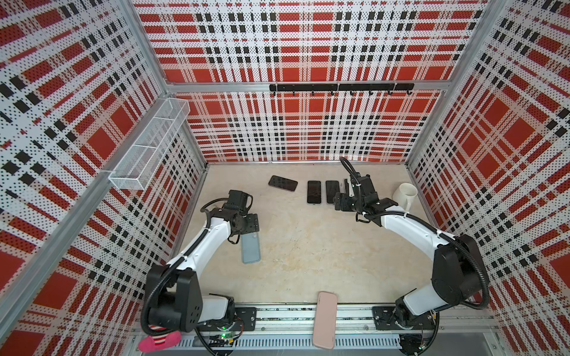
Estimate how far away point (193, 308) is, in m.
0.430
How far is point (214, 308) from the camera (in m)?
0.585
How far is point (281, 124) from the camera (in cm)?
109.4
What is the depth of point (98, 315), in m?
0.614
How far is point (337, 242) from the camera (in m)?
0.937
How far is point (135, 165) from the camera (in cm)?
70.6
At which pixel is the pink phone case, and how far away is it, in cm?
(326, 307), 75.9 cm
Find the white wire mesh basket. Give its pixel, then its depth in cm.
(144, 157), 72.8 cm
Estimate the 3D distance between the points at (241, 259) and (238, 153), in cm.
60.7
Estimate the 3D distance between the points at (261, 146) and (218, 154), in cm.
24.8
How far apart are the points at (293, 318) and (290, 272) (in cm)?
15.7
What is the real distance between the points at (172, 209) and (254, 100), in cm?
61.7
